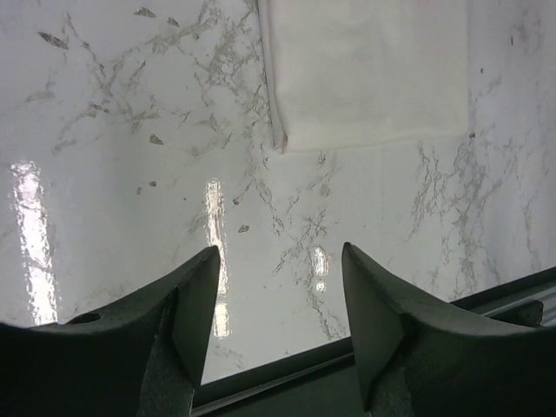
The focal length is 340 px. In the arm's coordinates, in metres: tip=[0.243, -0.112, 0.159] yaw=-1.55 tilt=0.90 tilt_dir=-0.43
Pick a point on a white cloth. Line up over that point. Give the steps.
White cloth: pixel (363, 71)
Spot straight below the gripper: (193, 216)
Gap right in the picture ≈ 0.172 m
Gap up in the picture ≈ 0.138 m
Picture right, in the arm's axes = (cos(yaw), sin(yaw)) = (cos(-1.55), sin(-1.55)) = (0.021, -1.000)
Picture up, in the arm's axes = (-sin(yaw), cos(yaw)) = (1.000, 0.021)
Move = gap right × picture right + gap up × picture up = 0.172 × (0.021, -1.000) + 0.138 × (1.000, 0.021) = (0.142, -0.169) m
Target = tip + move = (0.243, -0.112) + (0.142, -0.169) = (0.385, -0.281) m
Distance to move = √(0.142² + (-0.169)²) = 0.221 m
Lined up before moving (within 0.02 m)? 0.221 ≥ 0.02, so no
